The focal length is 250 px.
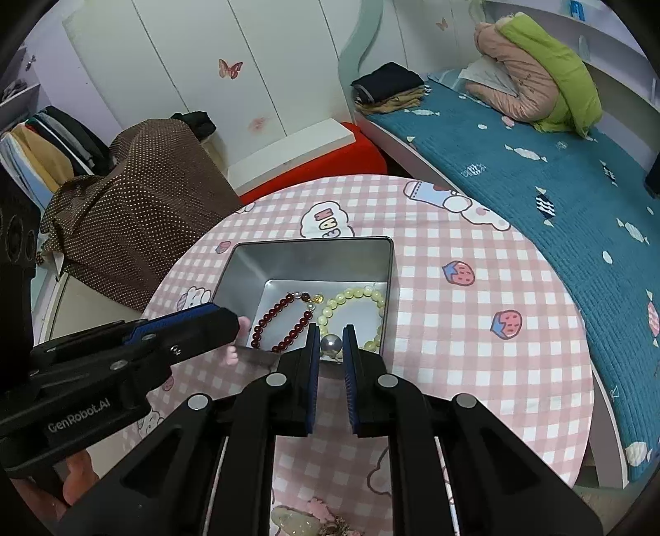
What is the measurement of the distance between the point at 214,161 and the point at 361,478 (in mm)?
1323

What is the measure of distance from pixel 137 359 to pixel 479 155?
0.936 metres

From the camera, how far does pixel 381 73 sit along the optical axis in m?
0.943

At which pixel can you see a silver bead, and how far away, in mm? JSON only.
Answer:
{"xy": [331, 344], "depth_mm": 131}

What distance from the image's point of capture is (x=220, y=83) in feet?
2.947

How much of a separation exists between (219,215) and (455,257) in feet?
2.677

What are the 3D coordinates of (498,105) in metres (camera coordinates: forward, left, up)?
(0.781, -0.767, 0.737)

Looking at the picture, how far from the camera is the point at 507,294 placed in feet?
0.614

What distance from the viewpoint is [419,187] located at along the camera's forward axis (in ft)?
0.941

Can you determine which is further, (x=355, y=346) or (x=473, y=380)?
(x=473, y=380)

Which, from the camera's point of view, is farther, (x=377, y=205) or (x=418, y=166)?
(x=418, y=166)

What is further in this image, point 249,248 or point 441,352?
point 249,248

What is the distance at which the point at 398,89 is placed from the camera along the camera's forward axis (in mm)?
921

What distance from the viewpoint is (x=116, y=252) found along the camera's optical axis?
1.889 feet

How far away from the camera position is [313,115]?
1.179 m

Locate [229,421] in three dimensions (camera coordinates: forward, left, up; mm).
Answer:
(64, 30, -47)

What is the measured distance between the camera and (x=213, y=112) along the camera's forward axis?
3.255 feet

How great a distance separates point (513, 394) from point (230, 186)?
1.106m
